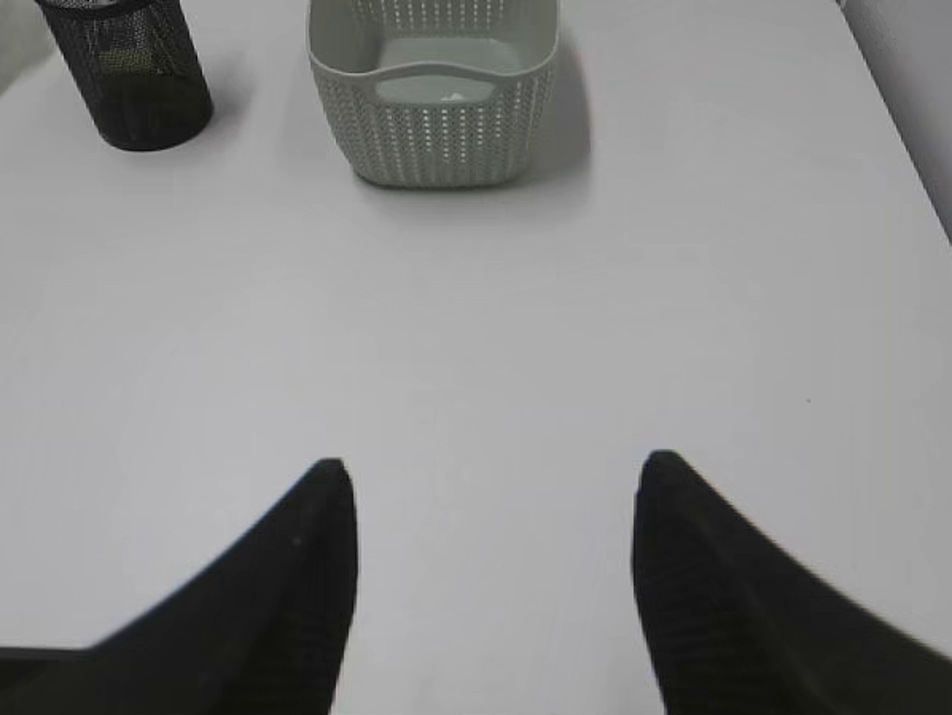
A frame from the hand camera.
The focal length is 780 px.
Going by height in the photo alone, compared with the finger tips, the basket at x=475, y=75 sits higher.
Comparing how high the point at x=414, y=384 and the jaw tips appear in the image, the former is higher.
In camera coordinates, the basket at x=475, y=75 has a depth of 17 in.
